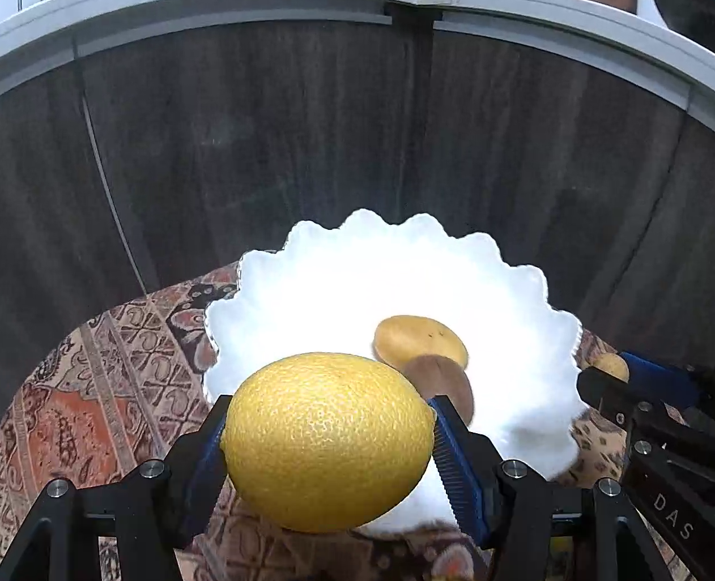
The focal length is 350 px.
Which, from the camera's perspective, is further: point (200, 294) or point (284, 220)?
point (284, 220)

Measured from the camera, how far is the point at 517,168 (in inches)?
15.54

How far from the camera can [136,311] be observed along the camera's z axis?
0.31 meters

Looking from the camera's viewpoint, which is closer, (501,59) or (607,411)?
(607,411)

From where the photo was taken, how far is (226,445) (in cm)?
7.7

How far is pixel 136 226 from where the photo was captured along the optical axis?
343mm

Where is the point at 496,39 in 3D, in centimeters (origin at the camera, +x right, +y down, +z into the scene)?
(17.7, -31.1, 32.4)

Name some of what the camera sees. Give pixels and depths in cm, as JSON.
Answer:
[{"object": "large yellow fruit", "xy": [329, 438], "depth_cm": 7.1}]

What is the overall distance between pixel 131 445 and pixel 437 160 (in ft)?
1.72

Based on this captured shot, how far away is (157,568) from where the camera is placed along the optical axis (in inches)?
1.43

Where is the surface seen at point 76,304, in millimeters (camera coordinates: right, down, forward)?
(-348, 13, 331)

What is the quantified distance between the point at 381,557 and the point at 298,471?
16.5cm

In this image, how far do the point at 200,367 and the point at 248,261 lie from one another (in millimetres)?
99

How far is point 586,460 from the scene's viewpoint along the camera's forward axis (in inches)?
8.28

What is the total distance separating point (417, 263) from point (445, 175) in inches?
9.16

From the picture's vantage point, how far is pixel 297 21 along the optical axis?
315 mm

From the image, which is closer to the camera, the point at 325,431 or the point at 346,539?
the point at 325,431

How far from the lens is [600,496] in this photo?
54 millimetres
